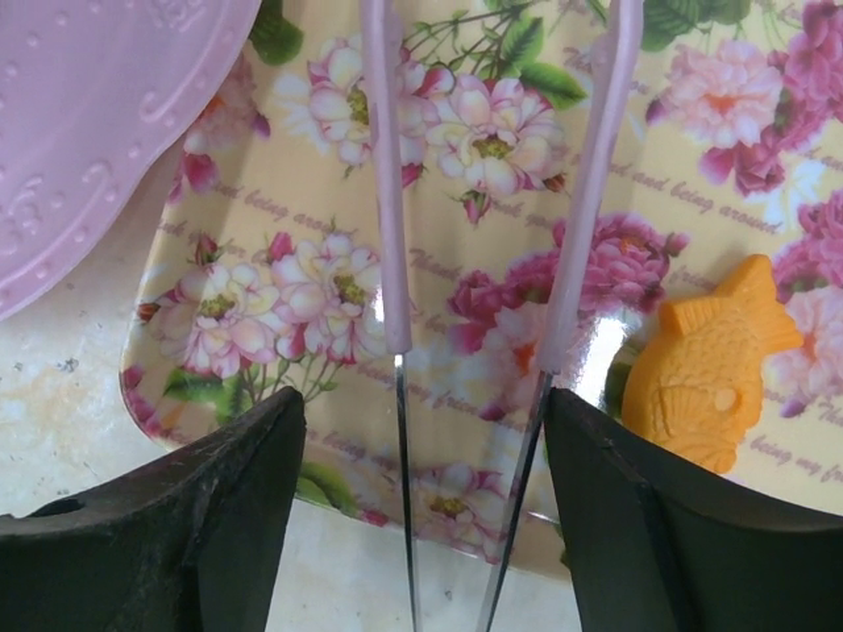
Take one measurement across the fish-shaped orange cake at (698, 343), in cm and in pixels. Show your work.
Real size ≈ 3.2 cm
Endpoints: (657, 320), (763, 380)
Size in pixels = √((763 − 657)² + (380 − 320)²) = 122 px
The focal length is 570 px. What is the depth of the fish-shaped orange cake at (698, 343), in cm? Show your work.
Depth = focal length × real size / size in pixels = 570 × 3.2 / 122 = 15.0 cm
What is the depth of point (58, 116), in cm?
15.6
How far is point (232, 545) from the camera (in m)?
0.093
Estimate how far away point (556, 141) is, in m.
0.159
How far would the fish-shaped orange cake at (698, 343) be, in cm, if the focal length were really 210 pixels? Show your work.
Depth = focal length × real size / size in pixels = 210 × 3.2 / 122 = 5.5 cm
